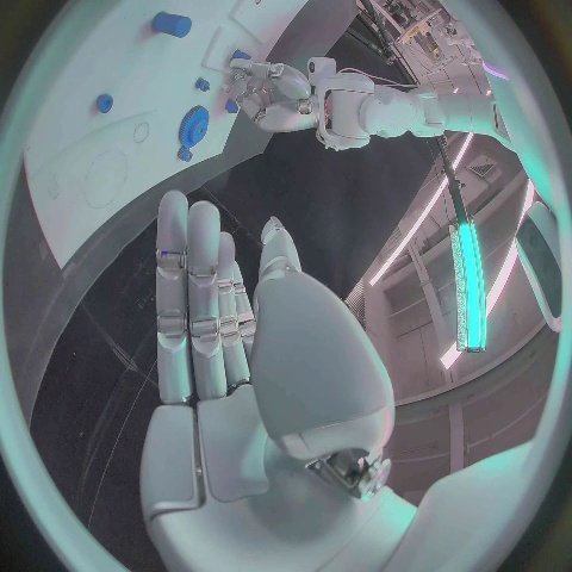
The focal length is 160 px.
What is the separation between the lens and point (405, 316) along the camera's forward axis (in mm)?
2253

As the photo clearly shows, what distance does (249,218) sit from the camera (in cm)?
101.9

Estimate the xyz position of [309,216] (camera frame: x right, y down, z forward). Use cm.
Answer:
(19.6, -37.9, 106.0)

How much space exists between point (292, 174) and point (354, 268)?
773 millimetres

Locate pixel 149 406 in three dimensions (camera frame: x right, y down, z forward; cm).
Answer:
(-54.7, 40.8, 46.5)

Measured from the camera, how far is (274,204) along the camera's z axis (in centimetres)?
101.1

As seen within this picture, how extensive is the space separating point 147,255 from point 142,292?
14.9cm

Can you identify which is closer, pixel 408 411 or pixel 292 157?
pixel 292 157

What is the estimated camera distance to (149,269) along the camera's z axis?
0.606m

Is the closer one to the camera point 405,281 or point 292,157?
point 292,157

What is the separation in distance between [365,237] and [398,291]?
202.6 cm

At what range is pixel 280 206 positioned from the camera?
1.022m

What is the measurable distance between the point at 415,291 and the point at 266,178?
2818mm

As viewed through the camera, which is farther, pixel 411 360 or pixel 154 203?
pixel 411 360

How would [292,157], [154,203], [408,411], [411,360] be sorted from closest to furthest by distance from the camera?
1. [154,203]
2. [292,157]
3. [408,411]
4. [411,360]

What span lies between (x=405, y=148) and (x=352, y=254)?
0.816 meters

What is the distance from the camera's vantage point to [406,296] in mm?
2330

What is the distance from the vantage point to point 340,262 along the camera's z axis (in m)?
1.226

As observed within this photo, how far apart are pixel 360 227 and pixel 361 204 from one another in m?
0.139

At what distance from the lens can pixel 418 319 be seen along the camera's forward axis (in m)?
2.054

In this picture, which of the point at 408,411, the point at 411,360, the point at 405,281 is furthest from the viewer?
the point at 405,281

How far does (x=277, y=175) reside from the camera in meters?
0.932

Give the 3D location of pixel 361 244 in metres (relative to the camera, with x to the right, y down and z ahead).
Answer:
(0.638, -0.255, 1.163)
